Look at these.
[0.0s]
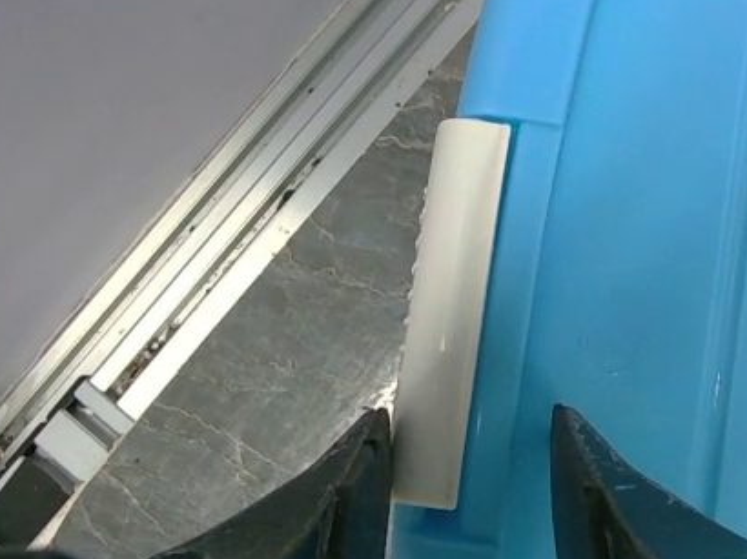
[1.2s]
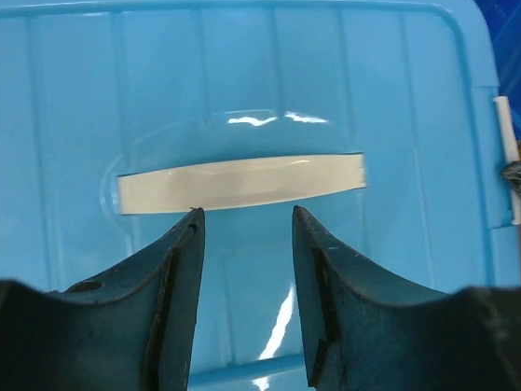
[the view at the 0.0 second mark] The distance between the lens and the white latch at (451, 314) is 15 cm.
